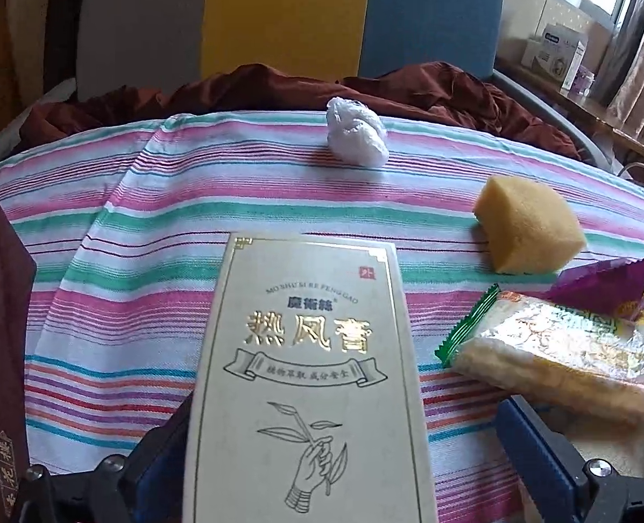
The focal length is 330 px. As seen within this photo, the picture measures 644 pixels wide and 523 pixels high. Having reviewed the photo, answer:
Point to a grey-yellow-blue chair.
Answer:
(284, 2)

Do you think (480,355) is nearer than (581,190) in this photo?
Yes

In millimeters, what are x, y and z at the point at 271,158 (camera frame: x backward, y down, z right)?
(-225, -73, -37)

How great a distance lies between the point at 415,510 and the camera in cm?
5.4

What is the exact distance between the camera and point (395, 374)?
0.075m

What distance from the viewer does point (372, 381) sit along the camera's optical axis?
74 millimetres

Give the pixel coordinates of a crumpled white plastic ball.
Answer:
[356,131]

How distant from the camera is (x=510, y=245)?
15.8 cm

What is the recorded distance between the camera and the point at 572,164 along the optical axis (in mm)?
324

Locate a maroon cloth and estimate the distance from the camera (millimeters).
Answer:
(263,88), 292 millimeters

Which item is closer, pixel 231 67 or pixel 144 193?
pixel 144 193

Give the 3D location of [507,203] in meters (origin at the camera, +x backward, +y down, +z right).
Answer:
(-0.162, -0.035, 0.102)

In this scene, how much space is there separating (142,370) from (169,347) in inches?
0.61

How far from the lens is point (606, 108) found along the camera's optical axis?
917 mm

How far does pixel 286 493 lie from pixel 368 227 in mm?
146

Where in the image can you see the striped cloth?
(144, 243)

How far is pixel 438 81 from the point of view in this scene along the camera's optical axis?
433 millimetres

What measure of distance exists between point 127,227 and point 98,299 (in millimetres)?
53

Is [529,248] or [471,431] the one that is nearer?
[471,431]

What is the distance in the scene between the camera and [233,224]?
17.5cm

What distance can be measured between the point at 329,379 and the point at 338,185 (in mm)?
155
